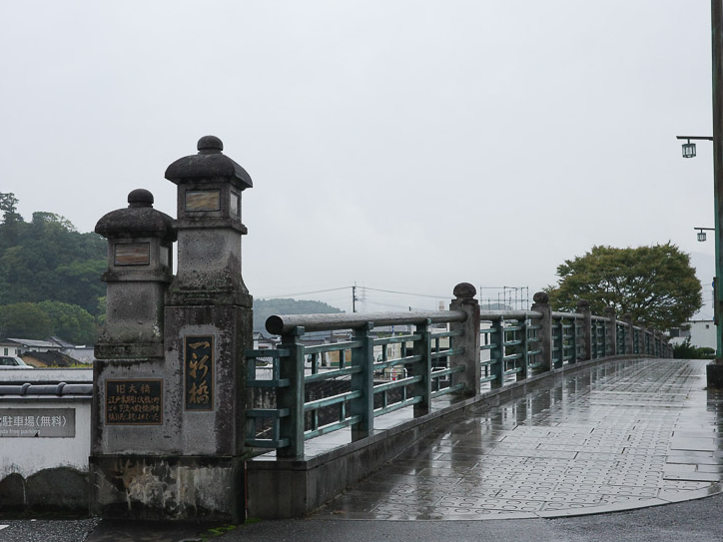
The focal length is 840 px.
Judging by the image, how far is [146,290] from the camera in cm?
684

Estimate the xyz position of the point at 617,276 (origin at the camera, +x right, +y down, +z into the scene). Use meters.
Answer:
(16.63, 0.41, 55.64)

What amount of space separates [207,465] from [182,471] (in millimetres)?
217

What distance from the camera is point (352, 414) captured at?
26.0 ft

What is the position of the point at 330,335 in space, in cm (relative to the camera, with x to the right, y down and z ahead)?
(-30, 62, 805)

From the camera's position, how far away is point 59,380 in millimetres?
7969

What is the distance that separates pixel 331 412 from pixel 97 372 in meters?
21.0

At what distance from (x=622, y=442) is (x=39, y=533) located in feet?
20.1

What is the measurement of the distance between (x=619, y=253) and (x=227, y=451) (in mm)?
52875

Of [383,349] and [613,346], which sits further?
[613,346]

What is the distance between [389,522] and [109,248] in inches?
127

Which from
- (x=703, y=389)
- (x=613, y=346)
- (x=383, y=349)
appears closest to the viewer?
(x=383, y=349)

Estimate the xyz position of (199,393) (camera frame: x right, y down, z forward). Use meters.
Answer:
(-1.29, 0.98, 6.63)

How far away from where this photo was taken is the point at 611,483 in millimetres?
7352

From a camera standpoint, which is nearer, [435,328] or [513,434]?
[513,434]

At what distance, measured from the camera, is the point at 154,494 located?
21.6 ft

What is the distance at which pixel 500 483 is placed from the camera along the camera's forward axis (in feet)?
24.4

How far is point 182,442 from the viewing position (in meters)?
6.60

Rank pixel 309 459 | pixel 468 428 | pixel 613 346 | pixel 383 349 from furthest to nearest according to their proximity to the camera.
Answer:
pixel 613 346 > pixel 468 428 > pixel 383 349 > pixel 309 459

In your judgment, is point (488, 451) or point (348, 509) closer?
point (348, 509)

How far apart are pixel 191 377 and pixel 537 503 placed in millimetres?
2921

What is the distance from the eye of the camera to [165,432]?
262 inches

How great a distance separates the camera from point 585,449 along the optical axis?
8952 mm
